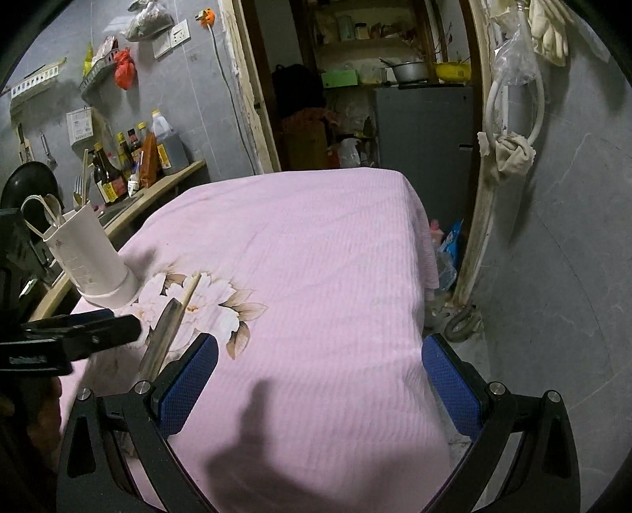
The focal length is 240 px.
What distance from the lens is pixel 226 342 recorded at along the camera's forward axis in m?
0.169

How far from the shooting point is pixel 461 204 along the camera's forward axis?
996 mm

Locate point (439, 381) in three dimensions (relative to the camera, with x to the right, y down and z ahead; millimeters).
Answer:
(52, 49, 86)

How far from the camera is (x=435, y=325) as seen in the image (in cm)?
92.6

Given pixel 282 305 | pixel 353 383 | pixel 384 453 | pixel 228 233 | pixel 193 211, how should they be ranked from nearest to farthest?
pixel 384 453 < pixel 353 383 < pixel 282 305 < pixel 228 233 < pixel 193 211

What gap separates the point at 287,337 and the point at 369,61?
198.9cm

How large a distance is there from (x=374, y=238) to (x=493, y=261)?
0.763 m

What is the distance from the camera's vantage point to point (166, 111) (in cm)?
61.5

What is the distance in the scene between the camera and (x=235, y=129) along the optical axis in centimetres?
64.8

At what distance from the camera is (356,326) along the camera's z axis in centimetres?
16.5

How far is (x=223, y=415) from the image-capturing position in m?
0.122

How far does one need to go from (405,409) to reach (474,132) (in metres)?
0.812

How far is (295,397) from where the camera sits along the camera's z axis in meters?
0.130

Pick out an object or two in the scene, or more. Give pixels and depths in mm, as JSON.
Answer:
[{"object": "counter", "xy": [158, 193], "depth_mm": 569}]

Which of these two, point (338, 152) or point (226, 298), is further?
point (338, 152)

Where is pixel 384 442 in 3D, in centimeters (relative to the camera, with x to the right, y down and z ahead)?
(3.5, 9.3, 10.0)

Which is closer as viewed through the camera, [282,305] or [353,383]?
[353,383]

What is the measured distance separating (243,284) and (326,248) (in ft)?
0.285
